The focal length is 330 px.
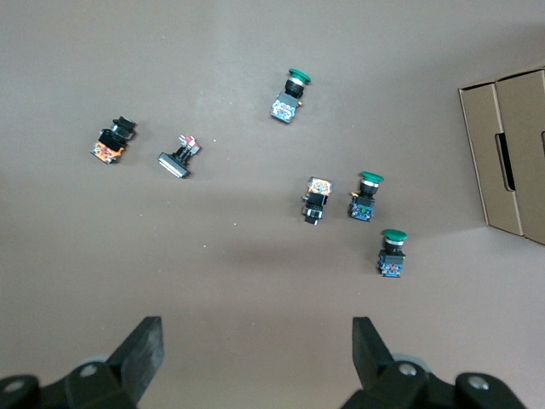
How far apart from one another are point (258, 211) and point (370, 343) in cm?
44.6

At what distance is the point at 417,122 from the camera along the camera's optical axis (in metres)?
0.537

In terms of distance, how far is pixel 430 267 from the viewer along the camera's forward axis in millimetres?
582

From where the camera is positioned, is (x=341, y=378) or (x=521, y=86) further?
(x=341, y=378)

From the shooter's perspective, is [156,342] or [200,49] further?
[200,49]

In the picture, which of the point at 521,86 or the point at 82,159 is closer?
the point at 521,86

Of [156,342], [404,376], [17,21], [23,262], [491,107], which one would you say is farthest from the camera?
[23,262]

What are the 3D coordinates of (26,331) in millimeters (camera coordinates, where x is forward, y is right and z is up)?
(600, -455, -232)

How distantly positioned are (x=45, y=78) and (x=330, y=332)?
646 millimetres

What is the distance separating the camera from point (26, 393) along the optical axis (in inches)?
3.87

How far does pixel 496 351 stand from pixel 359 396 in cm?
69.4

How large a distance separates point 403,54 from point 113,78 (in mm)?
462

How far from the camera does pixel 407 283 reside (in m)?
0.587

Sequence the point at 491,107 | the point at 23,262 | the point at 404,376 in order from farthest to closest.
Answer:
the point at 23,262, the point at 491,107, the point at 404,376

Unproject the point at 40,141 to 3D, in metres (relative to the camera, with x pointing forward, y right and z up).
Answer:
(0.538, -0.387, 0.107)

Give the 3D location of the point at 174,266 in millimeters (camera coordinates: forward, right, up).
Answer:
(579, -177, -106)

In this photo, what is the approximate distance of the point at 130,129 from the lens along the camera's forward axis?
523 millimetres

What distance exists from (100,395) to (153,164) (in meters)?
0.493

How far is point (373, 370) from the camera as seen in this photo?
11.5 centimetres

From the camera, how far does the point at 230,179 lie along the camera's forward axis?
1.811 ft

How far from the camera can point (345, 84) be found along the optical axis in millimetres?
526

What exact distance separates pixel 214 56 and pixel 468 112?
41.3 centimetres

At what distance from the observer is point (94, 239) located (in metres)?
0.569
